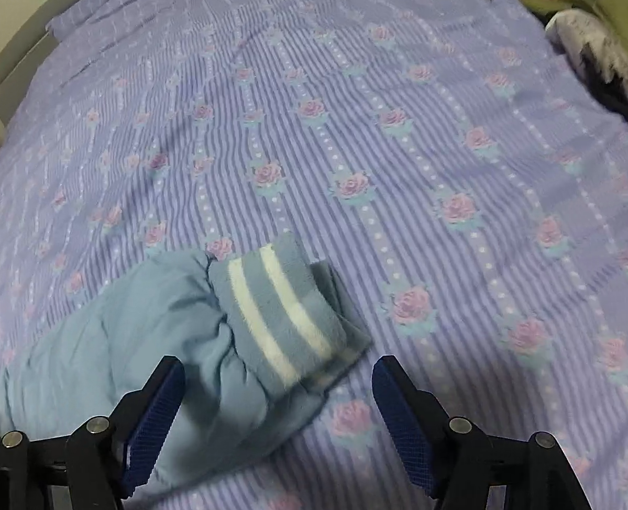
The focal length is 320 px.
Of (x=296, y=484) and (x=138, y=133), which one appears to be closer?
(x=296, y=484)

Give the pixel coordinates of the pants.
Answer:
(148, 331)

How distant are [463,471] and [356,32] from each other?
0.378 metres

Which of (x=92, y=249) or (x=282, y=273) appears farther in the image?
(x=92, y=249)

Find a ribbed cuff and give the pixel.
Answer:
(289, 315)

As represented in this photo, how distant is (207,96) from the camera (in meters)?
0.315

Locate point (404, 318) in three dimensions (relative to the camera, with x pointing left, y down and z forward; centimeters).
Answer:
(-4.9, 3.3, 16.6)

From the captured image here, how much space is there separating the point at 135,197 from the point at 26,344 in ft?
0.655

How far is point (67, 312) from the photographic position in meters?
0.231

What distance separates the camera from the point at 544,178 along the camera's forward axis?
177 mm

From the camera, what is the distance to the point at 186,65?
37.4 cm

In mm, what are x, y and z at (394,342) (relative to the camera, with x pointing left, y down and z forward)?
(-43, 45, 162)

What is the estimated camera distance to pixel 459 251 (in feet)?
0.570

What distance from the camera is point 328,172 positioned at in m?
0.220

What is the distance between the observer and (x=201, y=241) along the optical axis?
22.2 centimetres

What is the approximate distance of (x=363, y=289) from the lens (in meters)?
0.178

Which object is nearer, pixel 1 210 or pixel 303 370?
pixel 303 370

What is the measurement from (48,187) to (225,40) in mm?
337

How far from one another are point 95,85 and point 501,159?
707 mm
